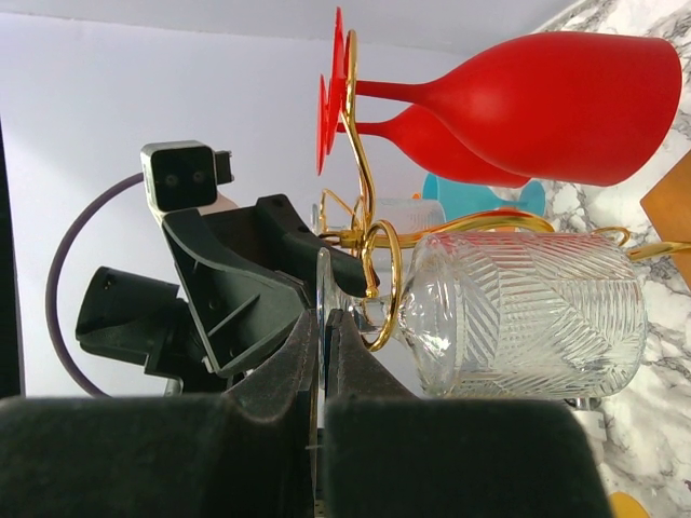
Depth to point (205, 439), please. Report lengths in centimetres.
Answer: about 3.4 centimetres
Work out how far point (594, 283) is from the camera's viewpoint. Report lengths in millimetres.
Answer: about 152 millimetres
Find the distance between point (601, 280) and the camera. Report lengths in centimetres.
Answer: about 15.2 centimetres
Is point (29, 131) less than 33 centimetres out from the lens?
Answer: no
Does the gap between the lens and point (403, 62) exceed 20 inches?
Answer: yes
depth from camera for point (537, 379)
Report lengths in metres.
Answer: about 0.150 metres
